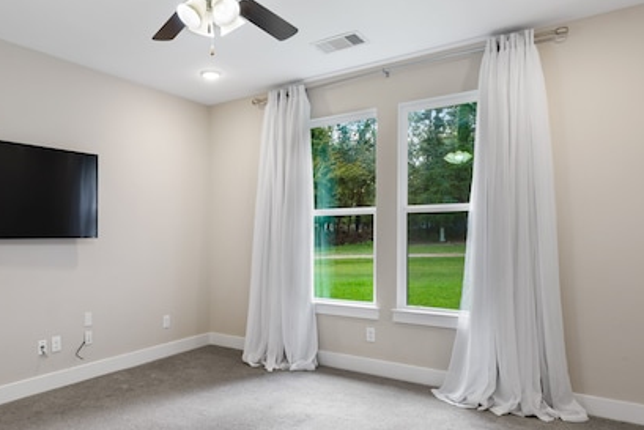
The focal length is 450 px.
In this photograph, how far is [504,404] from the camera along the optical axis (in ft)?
11.2

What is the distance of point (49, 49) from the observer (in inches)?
134

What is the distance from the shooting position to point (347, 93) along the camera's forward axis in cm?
441

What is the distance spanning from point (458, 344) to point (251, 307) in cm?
195

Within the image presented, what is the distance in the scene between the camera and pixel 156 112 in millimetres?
4510

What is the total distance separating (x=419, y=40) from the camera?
146 inches

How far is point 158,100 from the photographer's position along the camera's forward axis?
178 inches

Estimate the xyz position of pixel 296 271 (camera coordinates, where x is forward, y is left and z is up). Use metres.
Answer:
(4.38, 0.26, -0.55)

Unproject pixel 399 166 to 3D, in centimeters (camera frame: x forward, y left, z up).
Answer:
(416, -65, 43)

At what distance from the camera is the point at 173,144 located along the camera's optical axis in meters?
4.72

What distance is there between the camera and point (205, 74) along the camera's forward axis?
4.10 meters

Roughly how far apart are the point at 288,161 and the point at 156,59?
4.99 feet

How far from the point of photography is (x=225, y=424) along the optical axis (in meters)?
2.96

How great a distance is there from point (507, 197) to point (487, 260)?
0.48 metres

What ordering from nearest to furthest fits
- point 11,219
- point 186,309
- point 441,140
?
point 11,219
point 441,140
point 186,309

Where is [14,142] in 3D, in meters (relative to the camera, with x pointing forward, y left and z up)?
(3.20, 2.36, 0.56)

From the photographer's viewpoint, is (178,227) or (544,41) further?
(178,227)

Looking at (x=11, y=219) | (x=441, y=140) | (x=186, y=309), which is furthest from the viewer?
(x=186, y=309)

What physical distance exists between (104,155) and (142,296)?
1.42 metres

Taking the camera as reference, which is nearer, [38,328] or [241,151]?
[38,328]

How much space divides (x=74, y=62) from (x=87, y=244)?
5.22 feet

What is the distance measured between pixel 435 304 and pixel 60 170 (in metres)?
3.34

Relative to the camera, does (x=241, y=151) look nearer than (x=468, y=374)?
No
